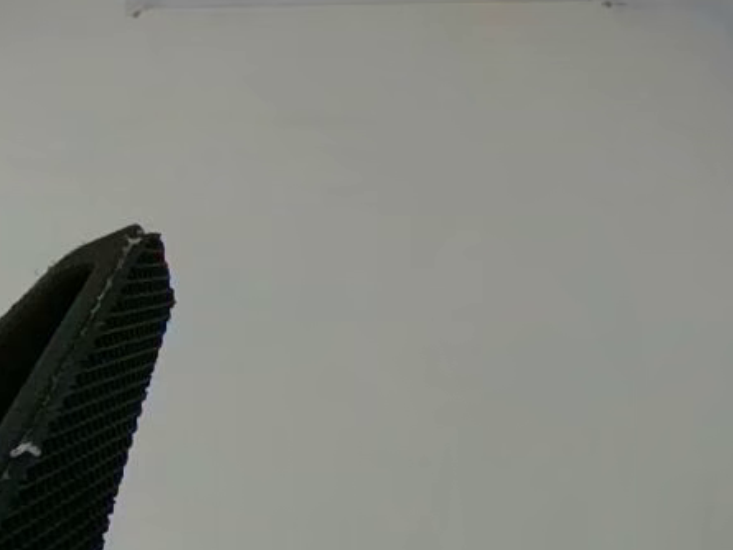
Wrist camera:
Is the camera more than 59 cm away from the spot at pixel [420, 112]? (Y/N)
N

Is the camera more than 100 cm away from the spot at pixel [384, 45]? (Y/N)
N

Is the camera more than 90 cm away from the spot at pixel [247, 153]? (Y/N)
N

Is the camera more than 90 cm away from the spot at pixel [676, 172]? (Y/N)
N

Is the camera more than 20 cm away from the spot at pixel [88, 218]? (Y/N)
Y

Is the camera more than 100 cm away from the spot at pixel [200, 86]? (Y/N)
N

